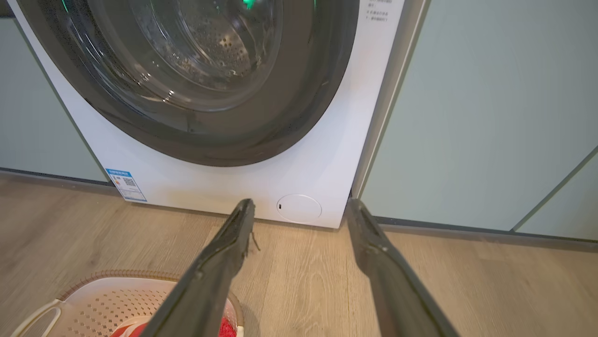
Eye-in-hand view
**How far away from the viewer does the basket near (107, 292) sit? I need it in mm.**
362 mm

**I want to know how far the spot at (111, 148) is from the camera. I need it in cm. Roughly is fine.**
51 cm

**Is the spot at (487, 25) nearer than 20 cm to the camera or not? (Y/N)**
N

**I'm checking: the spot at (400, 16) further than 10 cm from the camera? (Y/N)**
Y

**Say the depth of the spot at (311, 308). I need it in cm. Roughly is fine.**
48 cm

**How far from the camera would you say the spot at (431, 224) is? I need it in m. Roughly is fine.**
0.59 m

